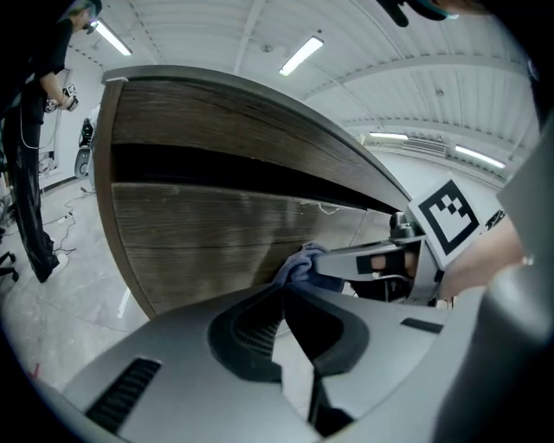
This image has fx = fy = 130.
- Depth reading at the cloth at [299, 263]? Use cm.
- ~16.2 centimetres
- From this vantage point, how far off is pixel [242, 147]? Use cm.
- ~9.8 centimetres
- Is pixel [157, 227] nearer to the point the photo was taken from than pixel [370, 267]?
- Yes
- Along the optical axis, what's the offset from pixel [239, 119] to pixel [282, 204]? Use cm.
- ~5.6 centimetres
- Is the separation between pixel [385, 227] and the camera under 20 centimetres?
- No
